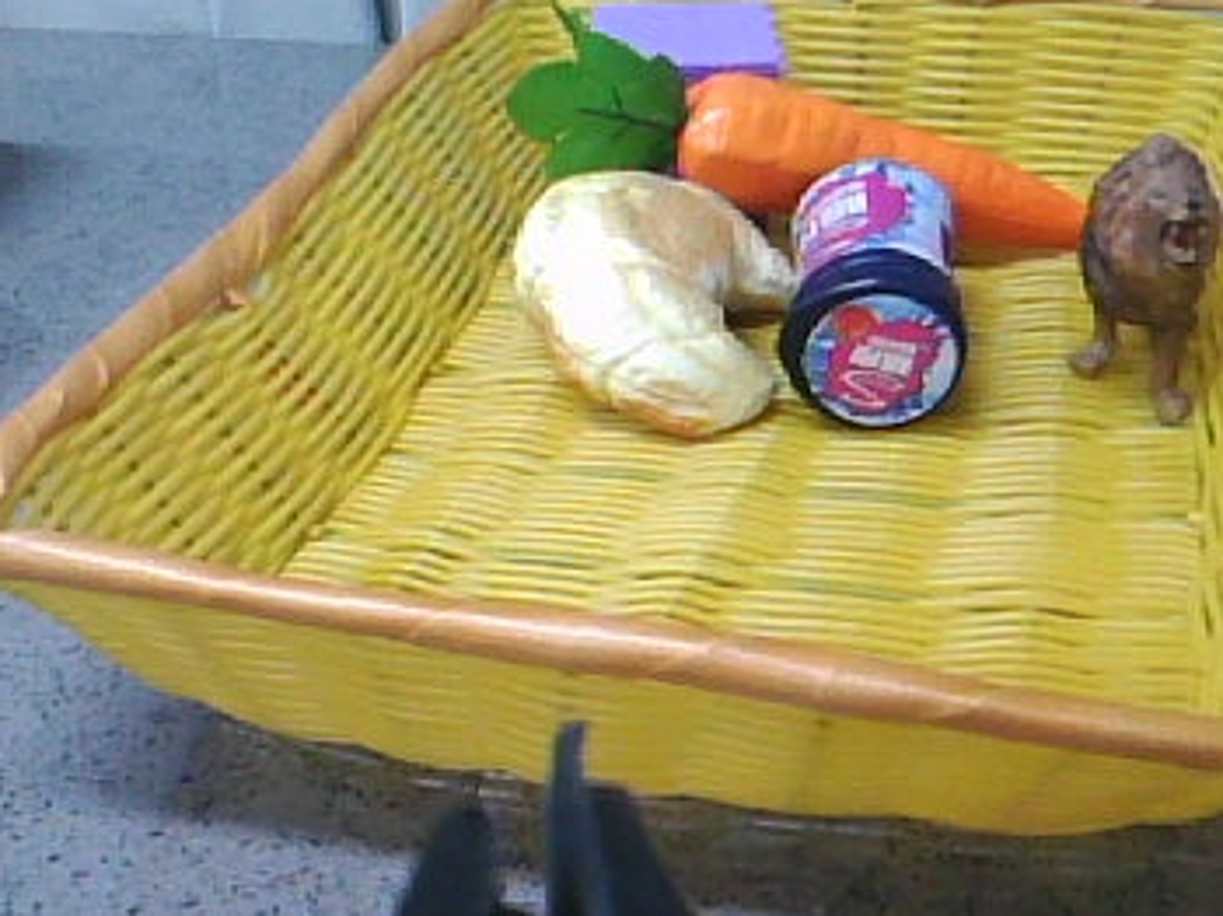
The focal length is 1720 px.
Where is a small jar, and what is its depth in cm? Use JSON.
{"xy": [878, 326], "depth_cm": 45.2}
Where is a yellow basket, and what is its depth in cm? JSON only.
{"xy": [319, 491], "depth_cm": 44.7}
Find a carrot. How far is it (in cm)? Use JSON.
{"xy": [763, 134], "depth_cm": 51.4}
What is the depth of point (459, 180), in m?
0.560
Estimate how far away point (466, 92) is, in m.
0.577
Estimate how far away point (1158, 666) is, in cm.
38.1
